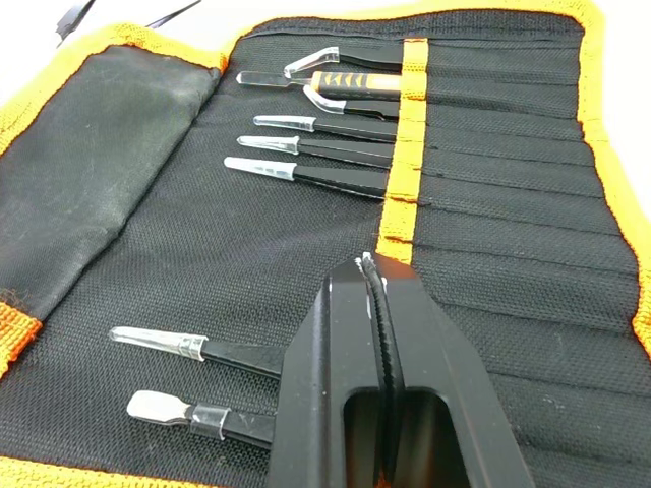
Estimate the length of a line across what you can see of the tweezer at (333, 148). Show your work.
Physical size ~ 5.6 cm
Opposite edges: (245, 136), (392, 157)
Size in the image = sqrt((392 - 245)**2 + (157 - 136)**2) = 148 px
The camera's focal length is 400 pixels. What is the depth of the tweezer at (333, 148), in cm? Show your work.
Depth = focal length * physical size / size in the image = 400 * 5.6 / 148 = 15.1 cm
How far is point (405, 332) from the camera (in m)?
0.07
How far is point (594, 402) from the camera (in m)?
0.09
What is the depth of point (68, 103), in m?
0.15
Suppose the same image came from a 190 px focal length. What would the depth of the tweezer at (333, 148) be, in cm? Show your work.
Depth = focal length * physical size / size in the image = 190 * 5.6 / 148 = 7.2 cm
